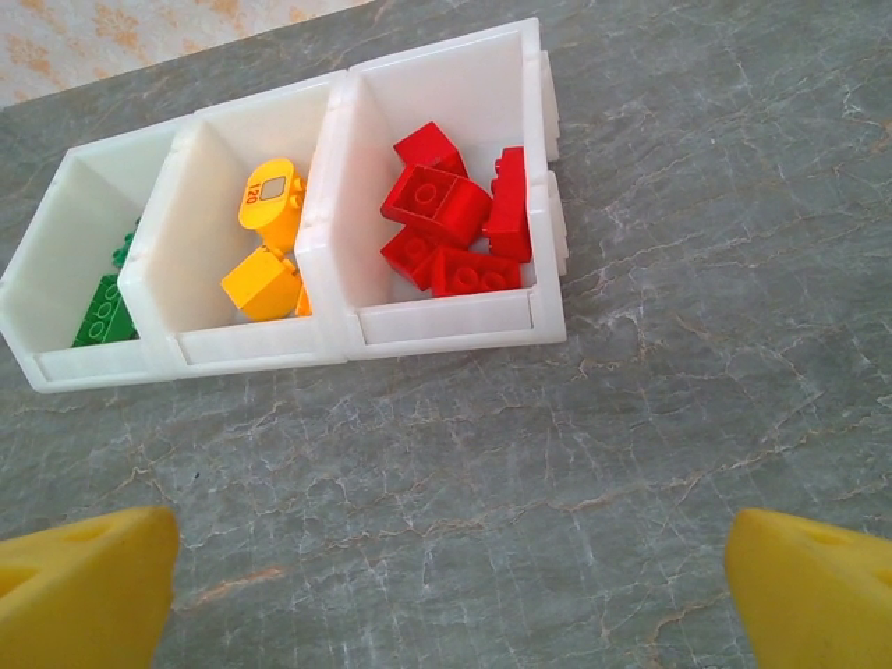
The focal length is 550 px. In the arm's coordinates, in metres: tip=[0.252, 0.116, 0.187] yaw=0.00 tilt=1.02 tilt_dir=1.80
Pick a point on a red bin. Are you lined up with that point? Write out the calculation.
Red bin: at (446, 324)
Where the gripper would land if lowered straight down: (590, 599)
Error right in the image ≈ -0.052 m
Error up in the image ≈ 0.127 m
Image right, in the arm's axes = (cos(yaw), sin(yaw)) = (cos(0.00), sin(0.00)) = (1.000, 0.000)
Image up, in the arm's axes = (-sin(yaw), cos(yaw)) = (0.000, 1.000)
Move = error right × image right + error up × image up = -0.052 × (1.000, 0.000) + 0.127 × (0.000, 1.000) = (-0.052, 0.127) m
New position = tip + move = (0.252, 0.116) + (-0.052, 0.127) = (0.200, 0.243) m
Length of the move = √((-0.052)² + 0.127²) = 0.137 m
Lined up (within 0.02 m)? 0.137 ≥ 0.02, so no
